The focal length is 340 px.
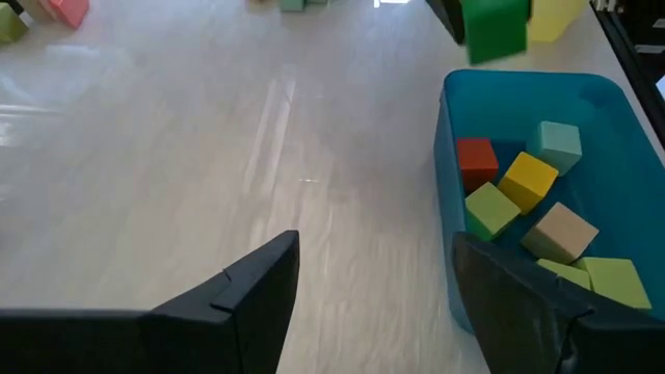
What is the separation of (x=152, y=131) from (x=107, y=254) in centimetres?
12.4

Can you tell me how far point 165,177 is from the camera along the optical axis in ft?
0.952

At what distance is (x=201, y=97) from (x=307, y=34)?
5.82 inches

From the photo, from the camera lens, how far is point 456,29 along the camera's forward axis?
0.634ft

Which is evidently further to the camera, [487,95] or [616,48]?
[616,48]

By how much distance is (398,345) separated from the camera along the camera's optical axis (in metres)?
0.216

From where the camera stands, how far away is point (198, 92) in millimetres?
347

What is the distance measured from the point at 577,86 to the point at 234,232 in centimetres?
28.6

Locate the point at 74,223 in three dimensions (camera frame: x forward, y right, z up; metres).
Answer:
(0.267, -0.210, -0.027)

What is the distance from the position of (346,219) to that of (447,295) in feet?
0.299

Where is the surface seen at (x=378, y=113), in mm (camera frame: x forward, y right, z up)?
(326, 42, 74)

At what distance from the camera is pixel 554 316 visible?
60 millimetres

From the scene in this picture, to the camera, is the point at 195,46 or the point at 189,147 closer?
the point at 189,147

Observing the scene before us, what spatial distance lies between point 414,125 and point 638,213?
0.580 ft

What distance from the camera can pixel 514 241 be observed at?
0.250m

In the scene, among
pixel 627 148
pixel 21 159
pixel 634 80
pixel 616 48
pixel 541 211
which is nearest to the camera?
pixel 627 148

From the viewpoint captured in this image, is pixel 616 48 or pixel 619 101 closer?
pixel 619 101

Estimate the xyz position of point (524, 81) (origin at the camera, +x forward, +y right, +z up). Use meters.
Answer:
(0.255, 0.144, 0.083)

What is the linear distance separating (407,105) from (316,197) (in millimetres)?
137

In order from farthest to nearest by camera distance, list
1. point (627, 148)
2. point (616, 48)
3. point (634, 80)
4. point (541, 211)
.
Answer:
1. point (616, 48)
2. point (634, 80)
3. point (541, 211)
4. point (627, 148)

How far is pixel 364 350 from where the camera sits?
0.214 meters

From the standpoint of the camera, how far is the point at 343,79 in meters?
0.355

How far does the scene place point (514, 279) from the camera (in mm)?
71
